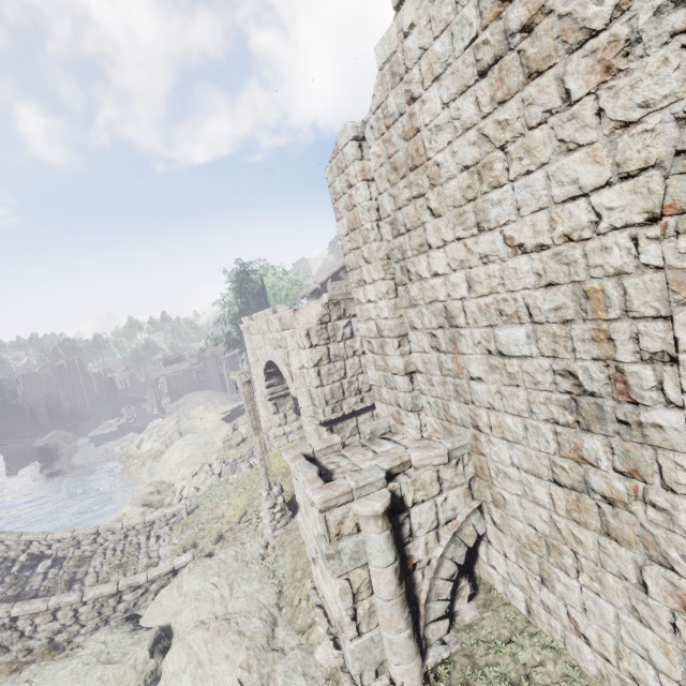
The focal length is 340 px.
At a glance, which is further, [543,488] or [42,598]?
[42,598]

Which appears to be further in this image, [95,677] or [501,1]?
[95,677]

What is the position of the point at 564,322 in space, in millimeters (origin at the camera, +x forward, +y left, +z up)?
(3773, -2435, 230)

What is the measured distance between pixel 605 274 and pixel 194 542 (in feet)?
44.6

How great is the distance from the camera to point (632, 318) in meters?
3.20

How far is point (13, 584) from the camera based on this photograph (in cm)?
997

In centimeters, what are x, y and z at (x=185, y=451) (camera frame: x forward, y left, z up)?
(2144, 981, -680)

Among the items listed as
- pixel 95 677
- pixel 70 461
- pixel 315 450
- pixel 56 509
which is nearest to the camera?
pixel 315 450

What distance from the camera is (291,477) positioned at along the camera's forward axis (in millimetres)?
12648

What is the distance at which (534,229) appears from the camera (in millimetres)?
3840

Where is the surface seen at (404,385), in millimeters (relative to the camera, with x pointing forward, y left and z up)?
(6449, -1159, -796)

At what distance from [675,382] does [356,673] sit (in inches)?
217

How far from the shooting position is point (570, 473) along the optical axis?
4133 millimetres

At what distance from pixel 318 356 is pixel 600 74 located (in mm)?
8592

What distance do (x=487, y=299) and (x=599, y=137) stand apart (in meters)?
2.02

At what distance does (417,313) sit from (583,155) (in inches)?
126

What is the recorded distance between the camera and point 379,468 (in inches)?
202

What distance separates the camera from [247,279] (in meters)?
31.6

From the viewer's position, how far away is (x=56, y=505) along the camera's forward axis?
80.7 ft

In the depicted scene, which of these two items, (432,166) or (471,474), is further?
(471,474)

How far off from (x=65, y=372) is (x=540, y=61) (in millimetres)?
94727

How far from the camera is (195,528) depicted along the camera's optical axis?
491 inches

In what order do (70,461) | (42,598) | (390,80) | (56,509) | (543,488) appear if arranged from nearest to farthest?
(543,488) → (390,80) → (42,598) → (56,509) → (70,461)
